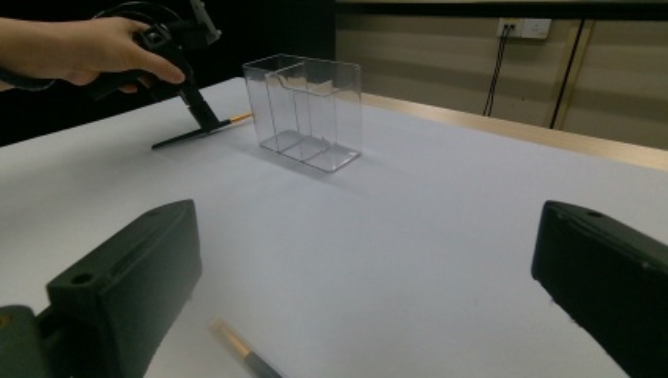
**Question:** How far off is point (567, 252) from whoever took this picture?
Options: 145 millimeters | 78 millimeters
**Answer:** 78 millimeters

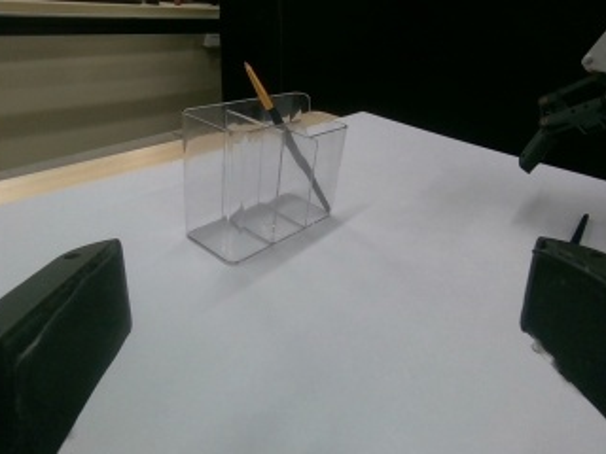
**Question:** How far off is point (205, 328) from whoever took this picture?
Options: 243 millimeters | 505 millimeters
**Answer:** 243 millimeters

